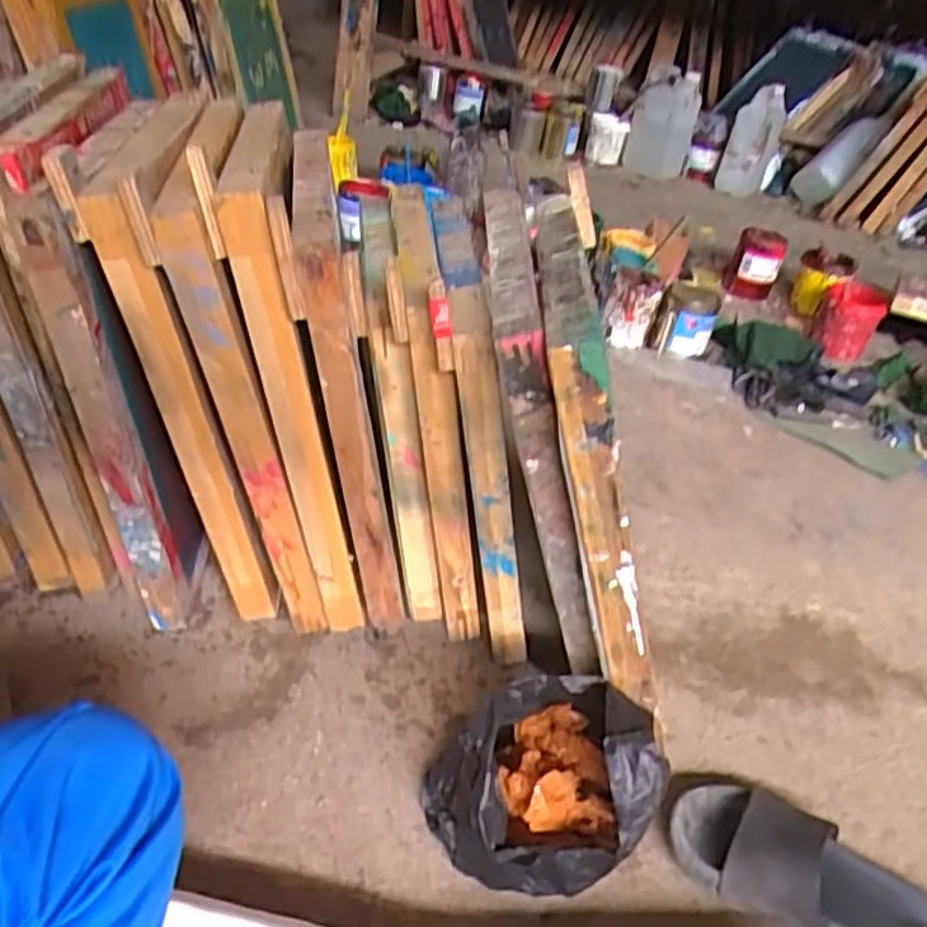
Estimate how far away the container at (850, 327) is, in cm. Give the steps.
Edges: (865, 283), (827, 360)
Actual span ≈ 18.3 cm
Span in pixels = √((865 - 827)² + (360 - 283)²) = 86 px
Focal length ≈ 830 px
Depth = focal length · actual span / span in pixels = 830 · 18.3 / 86 = 176.6 cm
